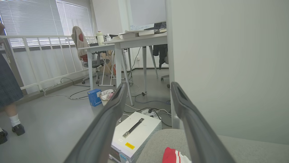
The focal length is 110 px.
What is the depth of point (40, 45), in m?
1.969
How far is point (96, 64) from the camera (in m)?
2.363
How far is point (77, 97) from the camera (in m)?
1.781
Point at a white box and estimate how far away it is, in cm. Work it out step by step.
Pixel: (135, 134)
Endpoints: (118, 153), (148, 115)
Span in the image = sqrt((148 - 118)**2 + (153 - 115)**2) = 48 px
True span ~ 32.1 cm
Depth = focal length * true span / span in the image = 110 * 32.1 / 48 = 73.6 cm
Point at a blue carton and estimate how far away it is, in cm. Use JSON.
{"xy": [94, 97], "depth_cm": 143.5}
